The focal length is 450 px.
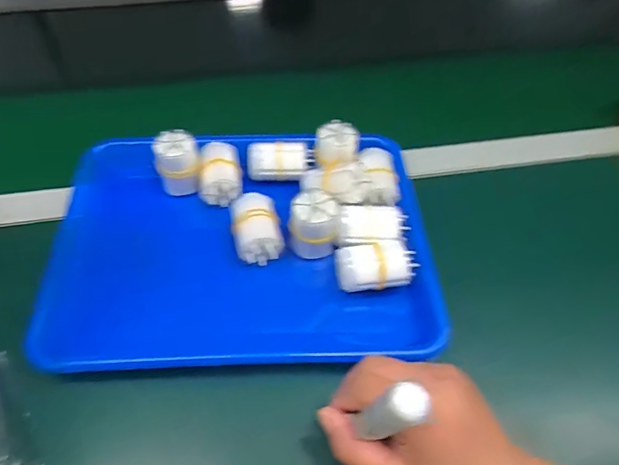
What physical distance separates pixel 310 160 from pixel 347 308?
15.4 centimetres

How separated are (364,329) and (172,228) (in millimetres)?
213

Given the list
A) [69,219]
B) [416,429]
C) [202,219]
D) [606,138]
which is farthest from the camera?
[606,138]

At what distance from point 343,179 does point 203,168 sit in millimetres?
141

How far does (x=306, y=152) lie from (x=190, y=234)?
5.71 inches

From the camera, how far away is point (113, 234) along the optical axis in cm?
41.5

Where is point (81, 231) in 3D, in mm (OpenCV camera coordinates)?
(-211, -1, 400)

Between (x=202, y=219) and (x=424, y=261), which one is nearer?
(x=424, y=261)

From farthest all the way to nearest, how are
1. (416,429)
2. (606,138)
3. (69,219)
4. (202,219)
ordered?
1. (606,138)
2. (202,219)
3. (69,219)
4. (416,429)

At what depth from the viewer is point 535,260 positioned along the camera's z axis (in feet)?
2.310

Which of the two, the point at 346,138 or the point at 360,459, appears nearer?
the point at 360,459

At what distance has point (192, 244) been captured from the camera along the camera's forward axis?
446mm

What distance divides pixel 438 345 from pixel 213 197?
245mm

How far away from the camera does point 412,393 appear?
18.9 centimetres

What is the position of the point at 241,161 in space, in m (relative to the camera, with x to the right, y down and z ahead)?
(-0.070, -0.073, 0.452)

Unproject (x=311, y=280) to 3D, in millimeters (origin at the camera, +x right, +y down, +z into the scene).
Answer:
(2, 48, 446)

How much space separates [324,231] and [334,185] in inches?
1.91

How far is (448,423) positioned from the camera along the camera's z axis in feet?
0.830

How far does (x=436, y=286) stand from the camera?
38.7 centimetres

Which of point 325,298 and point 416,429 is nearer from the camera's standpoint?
point 416,429

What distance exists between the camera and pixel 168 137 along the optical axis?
0.423 meters

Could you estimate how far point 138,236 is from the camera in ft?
1.403

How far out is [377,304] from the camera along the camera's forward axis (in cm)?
41.3
